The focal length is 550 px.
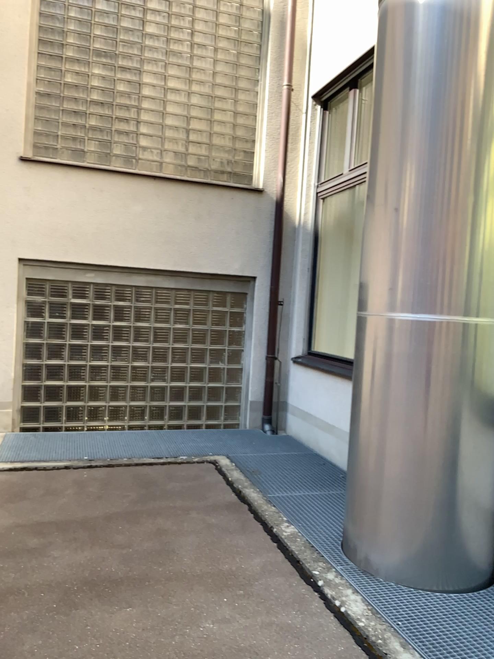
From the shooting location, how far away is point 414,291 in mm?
2701

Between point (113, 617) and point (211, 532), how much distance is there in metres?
0.96

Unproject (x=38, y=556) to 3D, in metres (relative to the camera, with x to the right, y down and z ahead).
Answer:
(-1.10, 1.20, 2.90)

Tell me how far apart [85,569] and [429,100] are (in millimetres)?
2870

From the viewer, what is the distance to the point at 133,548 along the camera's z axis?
3.04 meters

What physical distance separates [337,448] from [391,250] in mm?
2615

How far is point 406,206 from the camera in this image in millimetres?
2703

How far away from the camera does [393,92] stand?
276cm

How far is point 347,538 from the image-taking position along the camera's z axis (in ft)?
10.00

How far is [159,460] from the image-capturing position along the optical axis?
4.60m

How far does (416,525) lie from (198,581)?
1105mm

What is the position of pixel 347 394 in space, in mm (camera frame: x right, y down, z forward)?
(889, 593, 4949)

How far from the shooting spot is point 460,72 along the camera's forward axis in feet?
8.50

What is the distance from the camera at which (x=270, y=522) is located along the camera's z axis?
3.42m

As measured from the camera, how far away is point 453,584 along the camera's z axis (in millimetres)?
2680

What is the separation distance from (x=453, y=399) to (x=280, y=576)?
1231mm

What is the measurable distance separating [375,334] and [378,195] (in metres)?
0.72

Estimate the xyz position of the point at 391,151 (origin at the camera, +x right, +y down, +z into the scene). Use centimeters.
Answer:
(71, -87, 275)
